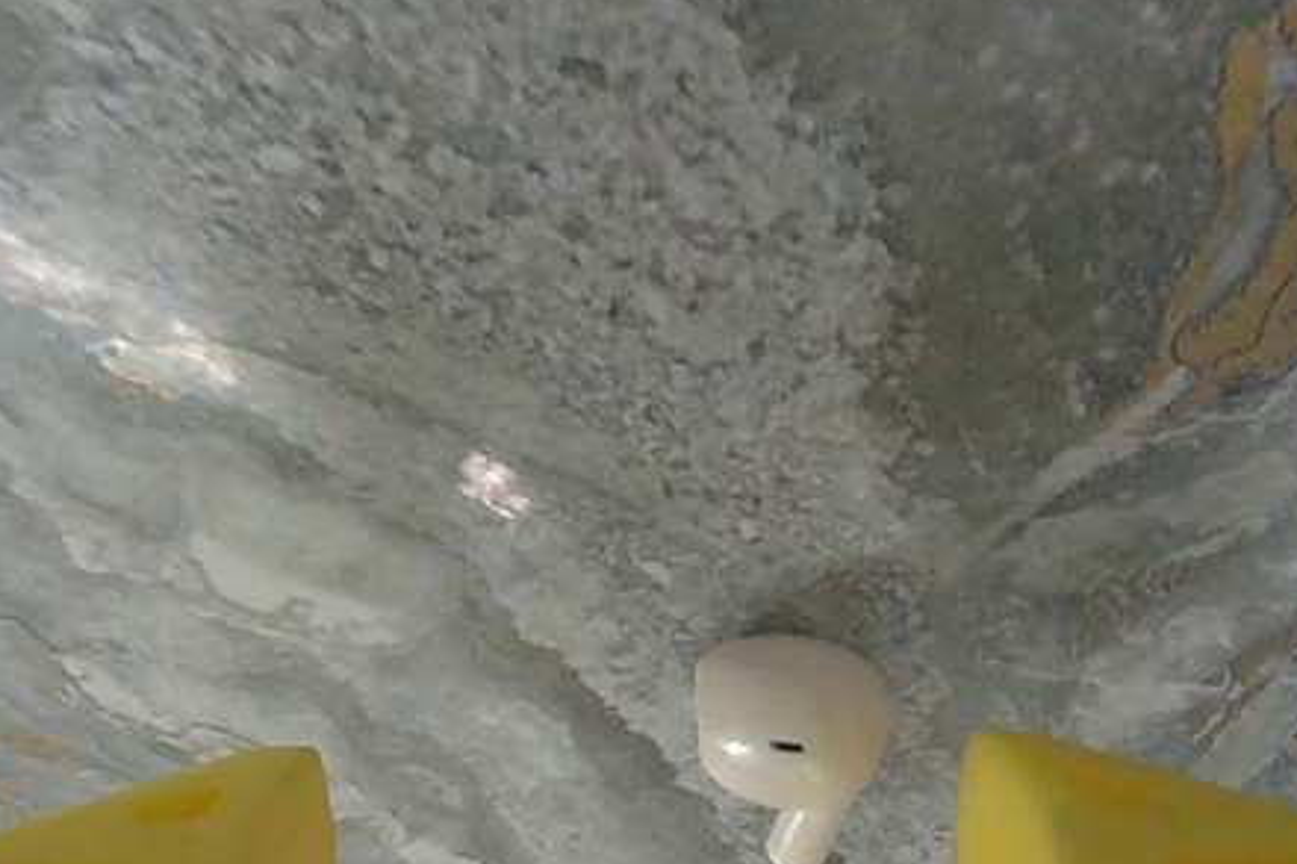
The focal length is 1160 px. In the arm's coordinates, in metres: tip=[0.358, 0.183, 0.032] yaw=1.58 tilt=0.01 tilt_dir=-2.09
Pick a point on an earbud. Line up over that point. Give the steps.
Earbud: at (794, 712)
Where the gripper would land: (643, 651)
Offset right in the image: about 0.014 m
Offset up in the image: about -0.001 m
Image right, in the arm's axes = (cos(yaw), sin(yaw)) = (cos(1.58), sin(1.58)) = (-0.009, 1.000)
Image up, in the arm's axes = (-sin(yaw), cos(yaw)) = (-1.000, -0.009)
Move = offset right * image right + offset up * image up = 0.014 * (-0.009, 1.000) + (-0.001) * (-1.000, -0.009) = (0.001, 0.014) m
Goal = tip + move = (0.358, 0.183) + (0.001, 0.014) = (0.359, 0.197) m
Length of the move = sqrt(0.001^2 + 0.014^2) = 0.014 m
Lined up before moving (within 0.02 m)? 0.014 < 0.02, so yes
